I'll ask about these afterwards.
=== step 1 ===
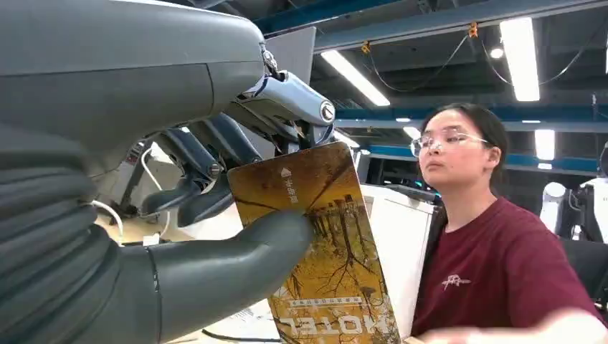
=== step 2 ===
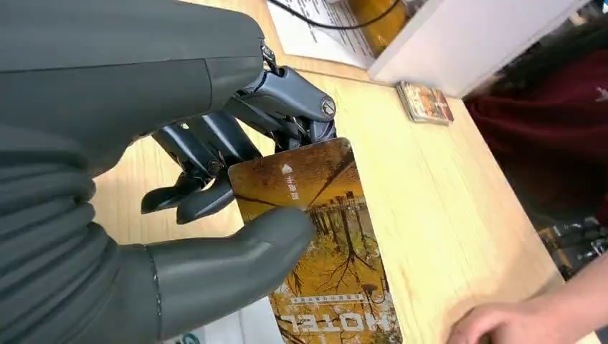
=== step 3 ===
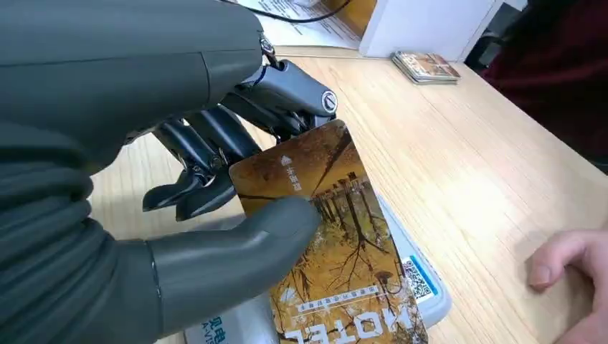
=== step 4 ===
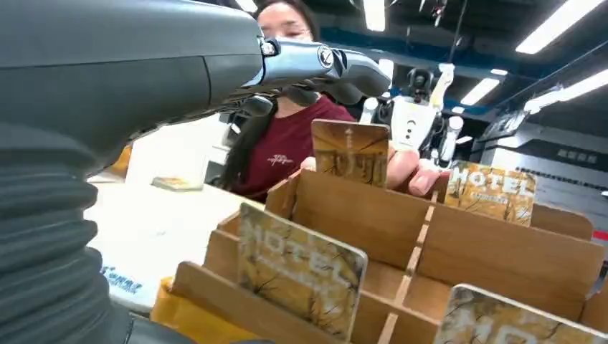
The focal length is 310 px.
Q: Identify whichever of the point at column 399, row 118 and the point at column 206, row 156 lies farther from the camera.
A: point at column 399, row 118
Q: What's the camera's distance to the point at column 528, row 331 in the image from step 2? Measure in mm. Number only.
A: 249
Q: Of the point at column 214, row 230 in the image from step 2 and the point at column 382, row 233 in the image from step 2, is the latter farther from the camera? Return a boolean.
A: true
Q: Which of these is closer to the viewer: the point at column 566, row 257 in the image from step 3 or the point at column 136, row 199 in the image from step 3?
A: point at column 136, row 199 in the image from step 3
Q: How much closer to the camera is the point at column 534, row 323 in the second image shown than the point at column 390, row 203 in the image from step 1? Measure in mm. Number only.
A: 202
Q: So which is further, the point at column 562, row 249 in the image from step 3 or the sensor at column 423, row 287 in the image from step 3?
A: point at column 562, row 249 in the image from step 3
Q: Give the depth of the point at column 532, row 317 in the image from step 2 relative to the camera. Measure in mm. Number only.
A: 257
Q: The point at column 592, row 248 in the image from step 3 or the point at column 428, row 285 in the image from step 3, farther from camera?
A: point at column 592, row 248 in the image from step 3
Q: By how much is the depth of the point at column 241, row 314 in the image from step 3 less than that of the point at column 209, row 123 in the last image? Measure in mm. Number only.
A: 509
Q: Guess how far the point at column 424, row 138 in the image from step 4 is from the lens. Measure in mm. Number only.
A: 1719
